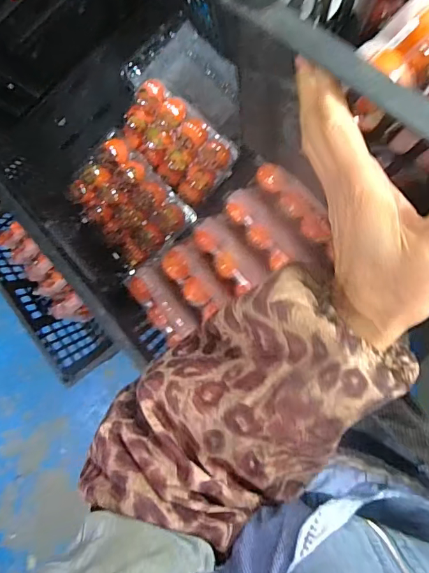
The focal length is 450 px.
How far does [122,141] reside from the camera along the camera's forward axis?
27.12 inches

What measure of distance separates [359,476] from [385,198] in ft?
0.998

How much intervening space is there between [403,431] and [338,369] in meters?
0.505

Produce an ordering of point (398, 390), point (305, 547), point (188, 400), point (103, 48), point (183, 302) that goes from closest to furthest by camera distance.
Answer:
point (398, 390)
point (305, 547)
point (188, 400)
point (183, 302)
point (103, 48)

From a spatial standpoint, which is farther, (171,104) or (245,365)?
(171,104)

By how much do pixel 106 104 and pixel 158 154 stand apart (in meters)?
0.166

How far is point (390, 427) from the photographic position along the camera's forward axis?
25.92 inches

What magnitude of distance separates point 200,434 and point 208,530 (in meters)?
0.056

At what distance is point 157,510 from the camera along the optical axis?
0.290 m

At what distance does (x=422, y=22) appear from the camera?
0.270m

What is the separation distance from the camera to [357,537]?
28.6cm

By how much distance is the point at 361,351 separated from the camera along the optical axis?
0.769 ft

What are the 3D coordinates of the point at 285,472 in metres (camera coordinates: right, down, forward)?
(0.043, 0.108, 0.296)

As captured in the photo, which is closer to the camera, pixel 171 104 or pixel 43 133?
pixel 171 104

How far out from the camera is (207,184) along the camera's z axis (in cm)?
67.0

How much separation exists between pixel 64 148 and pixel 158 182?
22.0 cm

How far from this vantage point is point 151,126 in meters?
0.662

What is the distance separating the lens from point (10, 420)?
143.6cm

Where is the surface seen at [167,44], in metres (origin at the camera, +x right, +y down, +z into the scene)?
(-0.078, -0.406, 0.686)

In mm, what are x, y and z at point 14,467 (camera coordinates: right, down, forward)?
(-598, 516, 1431)

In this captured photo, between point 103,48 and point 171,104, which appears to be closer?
point 171,104

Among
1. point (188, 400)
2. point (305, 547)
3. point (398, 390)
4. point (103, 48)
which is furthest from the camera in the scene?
point (103, 48)

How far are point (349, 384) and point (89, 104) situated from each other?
27.72 inches
